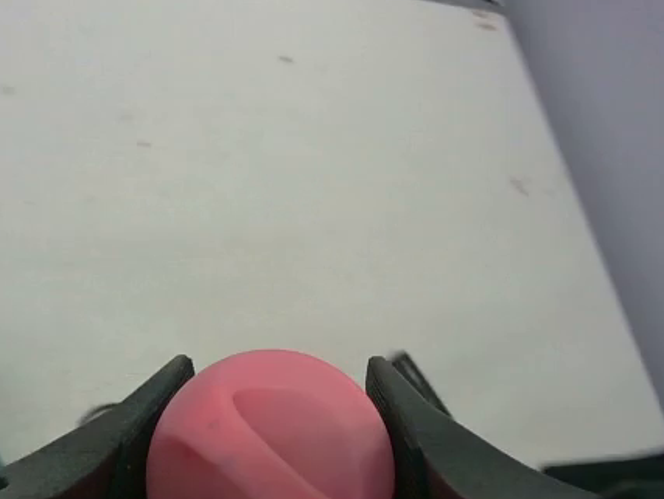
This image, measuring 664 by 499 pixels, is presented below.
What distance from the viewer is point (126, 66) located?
0.531 meters

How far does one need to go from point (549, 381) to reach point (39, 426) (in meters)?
0.479

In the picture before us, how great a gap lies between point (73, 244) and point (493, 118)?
0.515 m

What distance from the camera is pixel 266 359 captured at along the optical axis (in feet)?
0.367

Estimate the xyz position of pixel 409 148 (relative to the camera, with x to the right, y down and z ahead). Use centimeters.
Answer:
(8.2, -10.6, 65.9)

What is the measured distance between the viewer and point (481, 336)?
0.599 m

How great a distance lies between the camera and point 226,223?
514mm

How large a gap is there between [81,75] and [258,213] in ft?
0.606

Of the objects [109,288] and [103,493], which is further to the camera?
[109,288]

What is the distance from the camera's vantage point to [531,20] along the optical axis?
0.887 m

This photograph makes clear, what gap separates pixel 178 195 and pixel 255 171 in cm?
7.9

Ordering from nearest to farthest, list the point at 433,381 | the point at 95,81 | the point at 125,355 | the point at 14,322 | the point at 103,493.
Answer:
1. the point at 103,493
2. the point at 14,322
3. the point at 125,355
4. the point at 95,81
5. the point at 433,381

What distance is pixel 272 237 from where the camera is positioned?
53.0cm

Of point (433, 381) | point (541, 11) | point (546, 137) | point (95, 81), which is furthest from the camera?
point (541, 11)

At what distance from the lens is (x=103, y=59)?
0.522 m

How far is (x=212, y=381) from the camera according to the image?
106 mm

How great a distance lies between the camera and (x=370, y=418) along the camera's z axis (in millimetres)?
106

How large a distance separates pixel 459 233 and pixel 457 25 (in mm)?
305

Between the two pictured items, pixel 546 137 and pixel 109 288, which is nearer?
pixel 109 288

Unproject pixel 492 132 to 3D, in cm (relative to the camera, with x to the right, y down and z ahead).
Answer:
(18.9, -13.6, 73.8)

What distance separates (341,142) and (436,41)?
0.233 metres

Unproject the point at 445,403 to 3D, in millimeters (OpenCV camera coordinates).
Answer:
(103, 140, 545)

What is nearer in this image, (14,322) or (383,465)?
(383,465)
